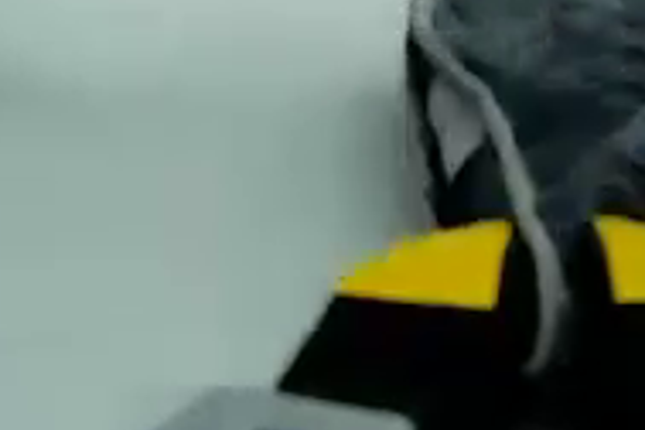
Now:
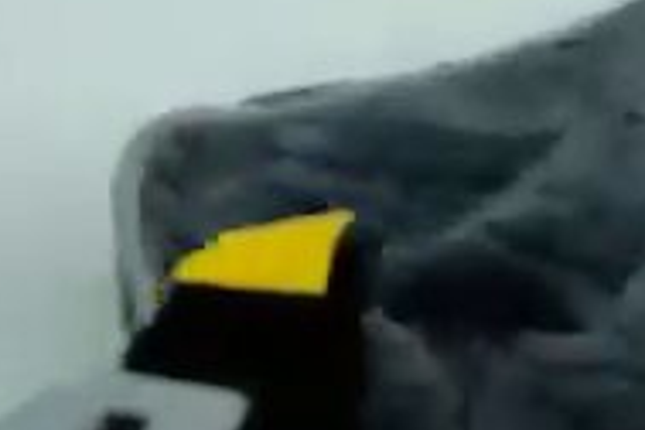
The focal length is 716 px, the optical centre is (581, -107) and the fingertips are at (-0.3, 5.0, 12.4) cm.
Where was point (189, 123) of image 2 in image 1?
out of view
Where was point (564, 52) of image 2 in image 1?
out of view
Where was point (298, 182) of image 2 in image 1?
[592, 31]
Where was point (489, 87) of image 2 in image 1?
out of view
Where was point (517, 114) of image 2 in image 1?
out of view
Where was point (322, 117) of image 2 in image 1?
out of view
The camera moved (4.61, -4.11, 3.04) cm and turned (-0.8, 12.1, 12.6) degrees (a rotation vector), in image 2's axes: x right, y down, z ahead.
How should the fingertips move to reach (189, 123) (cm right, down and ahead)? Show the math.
Match in image 1: out of view, so can't triangulate
Depth by eye ≈ 19.0 cm
Right of the camera ≈ -12.2 cm
Down from the camera ≈ 7.2 cm
Offset = (right, down, depth) - fingertips = (-12.2, 7.2, 19.0) - (-0.3, 5.0, 12.4) = (-11.9, 2.2, 6.6) cm
Would the fingertips close on that exact spot? no
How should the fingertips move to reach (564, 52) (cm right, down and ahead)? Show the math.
Match in image 1: out of view, so can't triangulate
Depth by eye ≈ 23.1 cm
Right of the camera = (x - centre x) * depth / focal length = (564 - 581) * 23.1 / 716 = -0.5 cm
Down from the camera = (y - centre y) * depth / focal length = (52 - (-107)) * 23.1 / 716 = 5.1 cm
Offset = (right, down, depth) - fingertips = (-0.5, 5.1, 23.1) - (-0.3, 5.0, 12.4) = (-0.2, 0.1, 10.7) cm
Would the fingertips close on that exact spot? no
